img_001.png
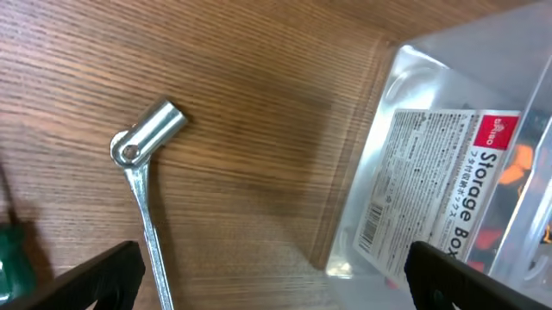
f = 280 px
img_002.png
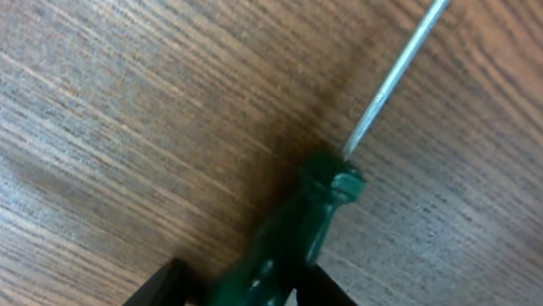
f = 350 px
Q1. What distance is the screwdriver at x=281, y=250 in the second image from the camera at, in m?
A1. Approx. 0.085 m

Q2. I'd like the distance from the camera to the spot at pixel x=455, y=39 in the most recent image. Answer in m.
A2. Approx. 0.085 m

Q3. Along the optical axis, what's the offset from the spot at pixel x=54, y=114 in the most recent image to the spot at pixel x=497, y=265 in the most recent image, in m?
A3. Approx. 0.027 m

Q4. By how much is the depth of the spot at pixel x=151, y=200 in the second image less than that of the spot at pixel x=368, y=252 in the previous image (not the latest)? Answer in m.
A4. 0.057 m

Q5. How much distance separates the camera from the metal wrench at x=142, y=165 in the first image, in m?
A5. Approx. 0.122 m

